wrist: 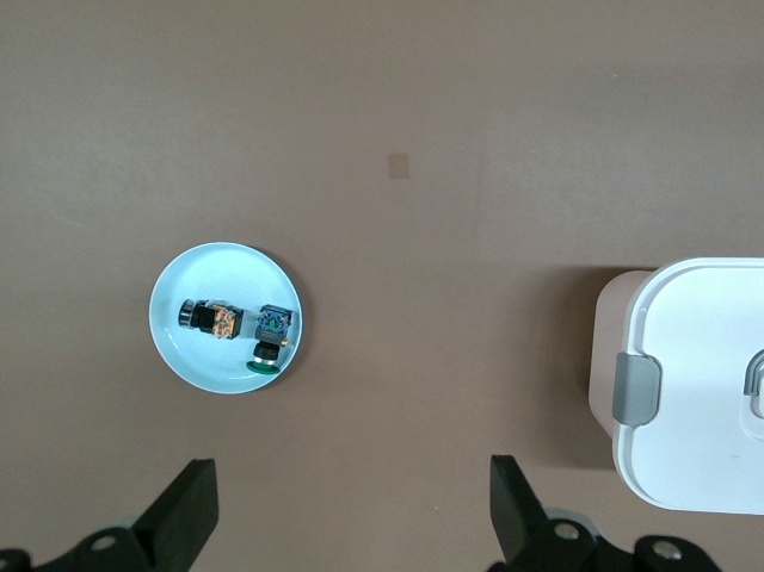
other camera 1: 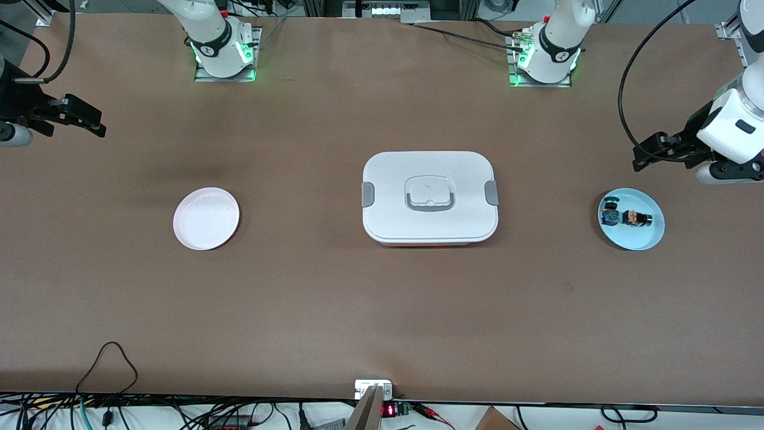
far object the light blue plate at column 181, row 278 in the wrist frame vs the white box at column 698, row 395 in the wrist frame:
The light blue plate
